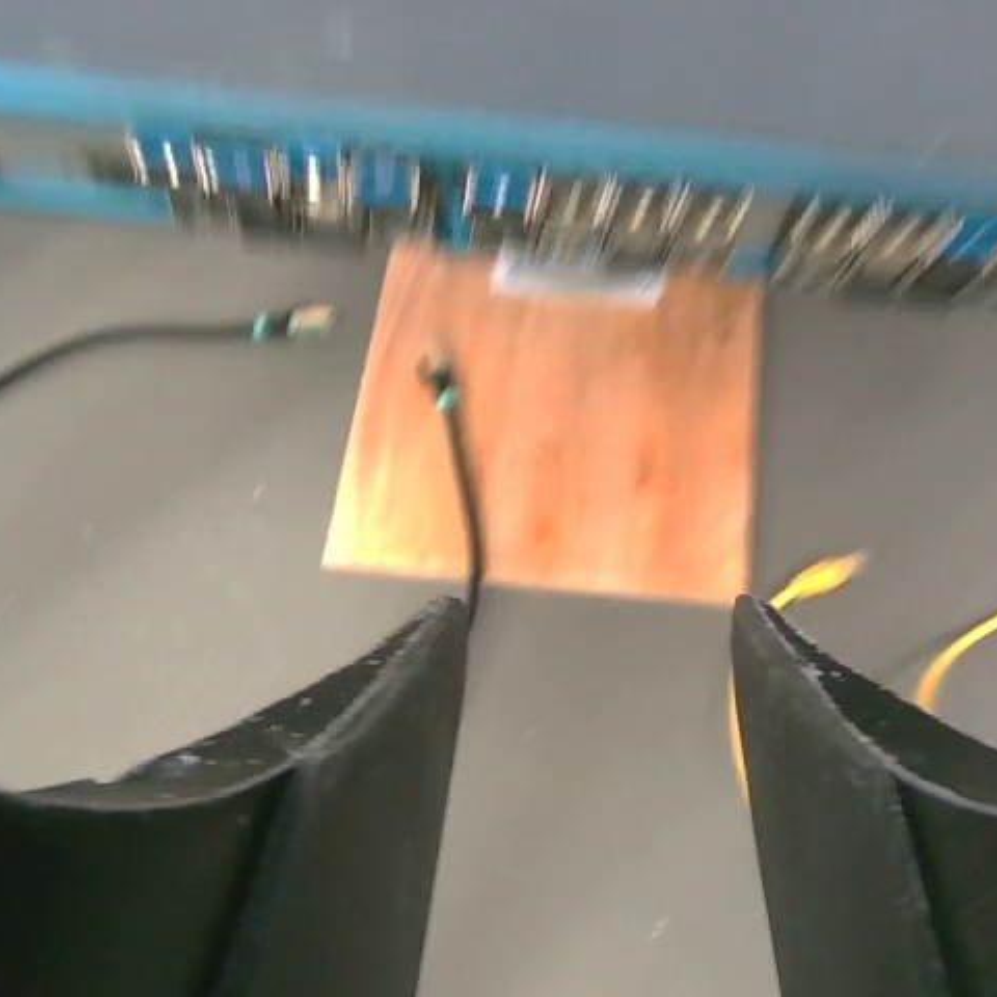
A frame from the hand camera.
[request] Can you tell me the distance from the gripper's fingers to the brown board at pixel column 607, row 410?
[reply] About 31.5 cm.
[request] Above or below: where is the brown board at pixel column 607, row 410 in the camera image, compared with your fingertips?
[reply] Above.
